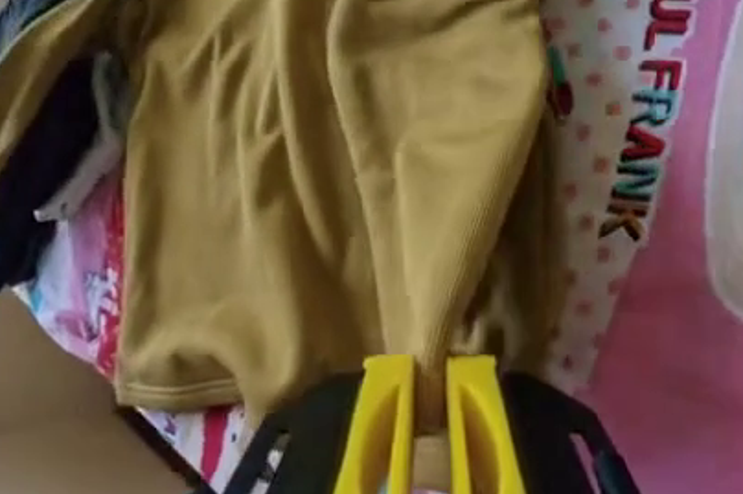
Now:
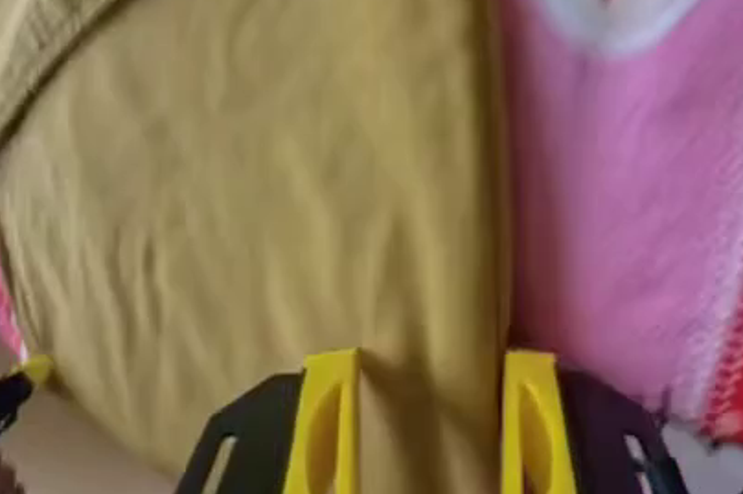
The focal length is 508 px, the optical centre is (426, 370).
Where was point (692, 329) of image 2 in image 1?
out of view
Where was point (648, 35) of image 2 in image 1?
out of view
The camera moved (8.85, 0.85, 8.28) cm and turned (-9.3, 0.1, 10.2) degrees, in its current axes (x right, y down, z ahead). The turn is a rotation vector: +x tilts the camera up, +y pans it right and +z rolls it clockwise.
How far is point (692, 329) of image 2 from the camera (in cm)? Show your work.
Same point in image 1: out of view, so can't triangulate
Depth by eye ≈ 13.9 cm
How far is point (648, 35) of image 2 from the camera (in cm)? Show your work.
Same point in image 1: out of view, so can't triangulate
Depth by eye ≈ 11.9 cm
